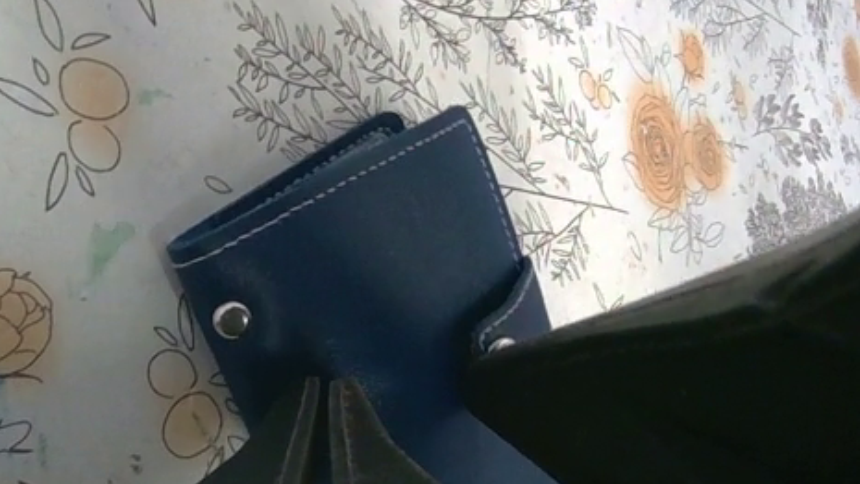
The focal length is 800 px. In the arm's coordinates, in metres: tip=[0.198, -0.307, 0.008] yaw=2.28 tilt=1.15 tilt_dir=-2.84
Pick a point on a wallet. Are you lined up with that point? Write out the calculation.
Wallet: pixel (356, 278)
Spot straight below the gripper: (323, 396)
Offset right in the picture: about 0.007 m
Offset up in the picture: about 0.023 m
Picture right, in the arm's axes = (cos(yaw), sin(yaw)) = (cos(2.28), sin(2.28)) = (-0.651, 0.759)
Picture up, in the arm's axes = (-sin(yaw), cos(yaw)) = (-0.759, -0.651)
Move = offset right * picture right + offset up * picture up = 0.007 * (-0.651, 0.759) + 0.023 * (-0.759, -0.651) = (-0.022, -0.010) m
Target = tip + move = (0.198, -0.307) + (-0.022, -0.010) = (0.176, -0.317) m
Distance to move = sqrt((-0.022)^2 + (-0.010)^2) = 0.024 m
Lined up (within 0.02 m)? 0.024 >= 0.02, so no
